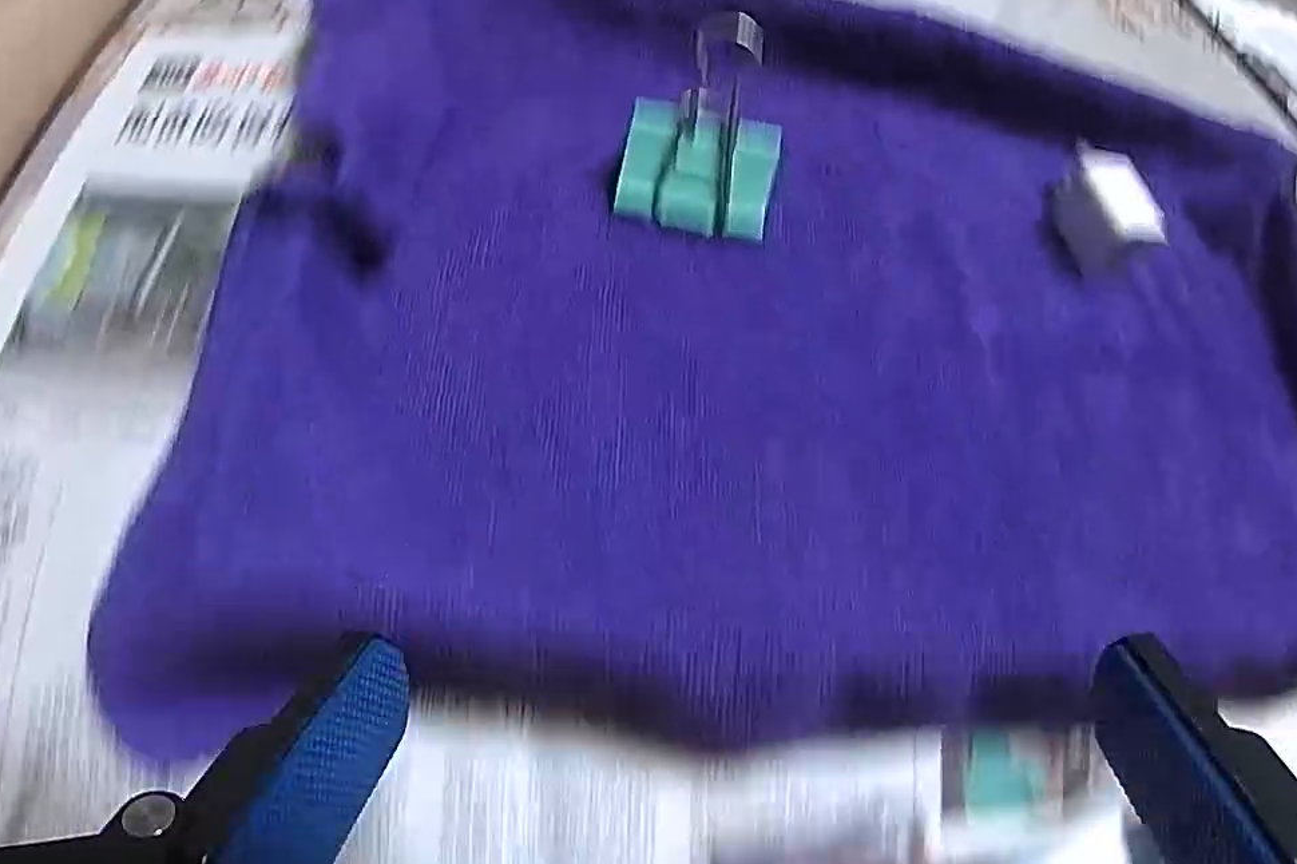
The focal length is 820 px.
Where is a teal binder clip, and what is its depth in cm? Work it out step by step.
Position in the image: (699, 173)
Edge pixels: (634, 105), (780, 135)
Span in the image = sqrt((780 - 634)^2 + (135 - 105)^2) = 149 px
Physical span: about 4.0 cm
Distance = focal length * physical span / span in the image = 820 * 4.0 / 149 = 22.0 cm
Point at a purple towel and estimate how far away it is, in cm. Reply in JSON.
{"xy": [864, 468], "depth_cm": 19.4}
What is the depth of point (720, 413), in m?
0.192
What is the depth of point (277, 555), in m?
0.121
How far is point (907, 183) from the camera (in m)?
0.250
